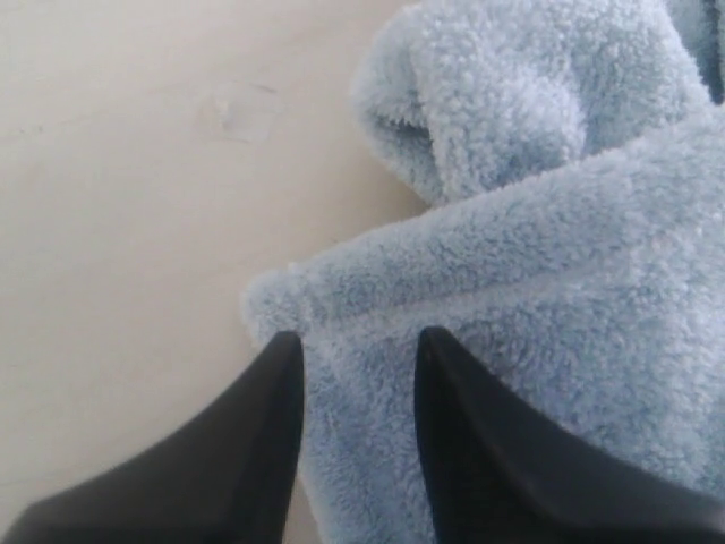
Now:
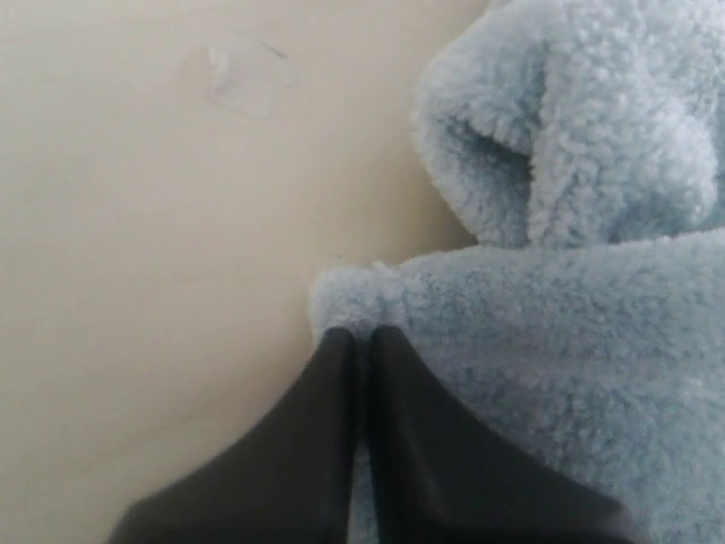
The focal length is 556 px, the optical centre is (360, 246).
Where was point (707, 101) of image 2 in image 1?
[559, 62]
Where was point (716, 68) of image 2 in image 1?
[561, 35]
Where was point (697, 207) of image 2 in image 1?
[565, 148]
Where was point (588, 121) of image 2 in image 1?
[445, 97]
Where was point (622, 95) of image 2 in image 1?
[467, 73]
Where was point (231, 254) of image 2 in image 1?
[242, 246]
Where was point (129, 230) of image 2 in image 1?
[167, 237]
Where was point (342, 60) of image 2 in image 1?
[320, 86]
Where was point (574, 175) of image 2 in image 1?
[450, 140]
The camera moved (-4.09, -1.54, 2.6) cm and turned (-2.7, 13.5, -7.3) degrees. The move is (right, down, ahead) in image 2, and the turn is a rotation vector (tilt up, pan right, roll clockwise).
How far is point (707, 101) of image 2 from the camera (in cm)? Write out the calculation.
Same point in image 1: (559, 62)
Lens distortion: small
Without the rotation = (559, 62) rotated by (2.7, -13.5, 7.3) degrees = (445, 62)
Disparity in x = 445 - 707 = -262 px
Pixels from centre = 445 - 360 = 85 px
Depth = (focal length * move right - pixels from centre * move ahead) / disparity = (556 * (-4.09) - 85 * 2.6) / (-262) = (-2274.04 - 221) / (-262) = -2495.04 / (-262) = 9.5 cm
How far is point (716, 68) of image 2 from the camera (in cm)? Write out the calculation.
Same point in image 1: (561, 35)
Lens distortion: small
Without the rotation = (561, 35) rotated by (2.7, -13.5, 7.3) degrees = (450, 36)
Disparity in x = 450 - 716 = -266 px
Pixels from centre = 450 - 360 = 90 px
Depth = (focal length * move right - pixels from centre * move ahead) / disparity = (556 * (-4.09) - 90 * 2.6) / (-266) = (-2274.04 - 234) / (-266) = -2508.04 / (-266) = 9.4 cm
